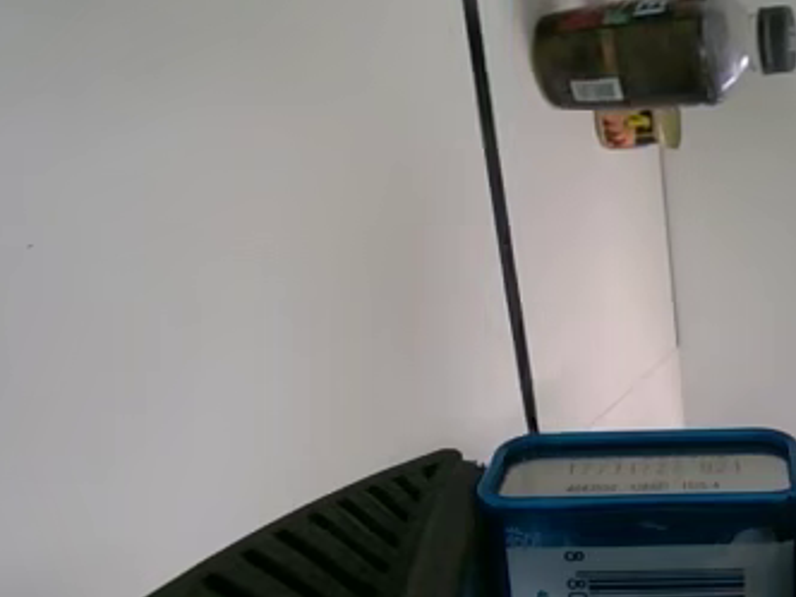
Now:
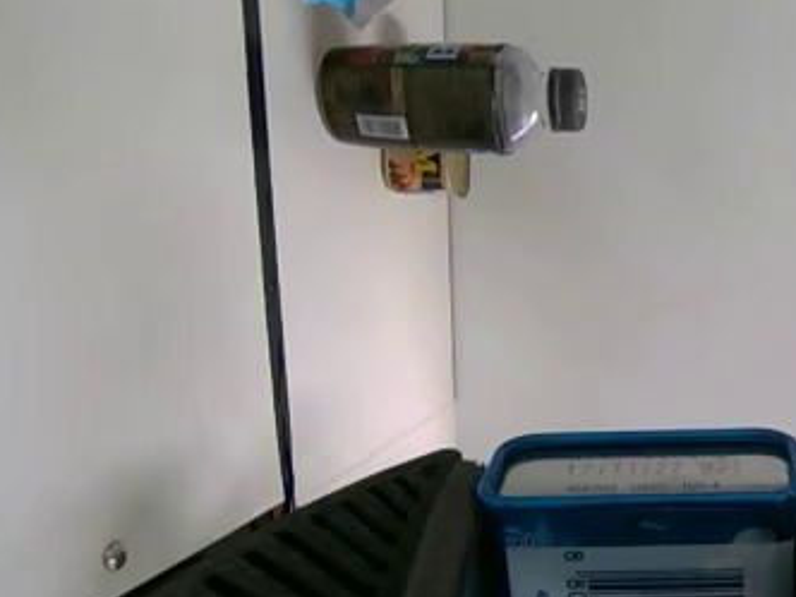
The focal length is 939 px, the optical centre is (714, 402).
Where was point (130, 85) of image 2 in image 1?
[372, 87]
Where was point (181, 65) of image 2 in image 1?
[413, 60]
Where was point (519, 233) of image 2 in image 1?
[730, 176]
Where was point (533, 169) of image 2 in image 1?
[746, 112]
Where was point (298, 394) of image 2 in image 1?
[538, 359]
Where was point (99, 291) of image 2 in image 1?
[364, 287]
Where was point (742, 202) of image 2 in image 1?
out of view
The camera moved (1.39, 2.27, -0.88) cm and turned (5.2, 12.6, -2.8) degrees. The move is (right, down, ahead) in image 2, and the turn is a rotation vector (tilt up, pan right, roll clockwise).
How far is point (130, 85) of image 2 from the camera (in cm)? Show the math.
In image 1: (372, 87)
Lens distortion: too large to triangulate
Estimated depth ≈ 42.2 cm
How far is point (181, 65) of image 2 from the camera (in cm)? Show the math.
In image 1: (413, 60)
Lens distortion: too large to triangulate
Estimated depth ≈ 45.7 cm
